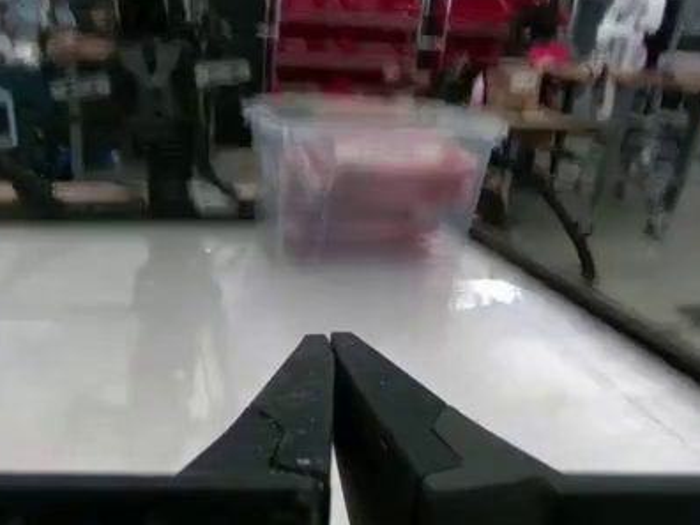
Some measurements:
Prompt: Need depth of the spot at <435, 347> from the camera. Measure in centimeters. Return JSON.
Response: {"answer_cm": 45.9}

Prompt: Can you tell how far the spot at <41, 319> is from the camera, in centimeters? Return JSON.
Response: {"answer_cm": 41.8}

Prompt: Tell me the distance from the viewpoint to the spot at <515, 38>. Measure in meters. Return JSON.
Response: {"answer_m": 4.032}

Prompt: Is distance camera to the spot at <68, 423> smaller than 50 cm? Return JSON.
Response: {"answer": true}

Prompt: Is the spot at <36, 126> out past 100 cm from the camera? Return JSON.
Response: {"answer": true}

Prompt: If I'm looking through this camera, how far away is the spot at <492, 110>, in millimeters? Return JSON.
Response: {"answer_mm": 3476}

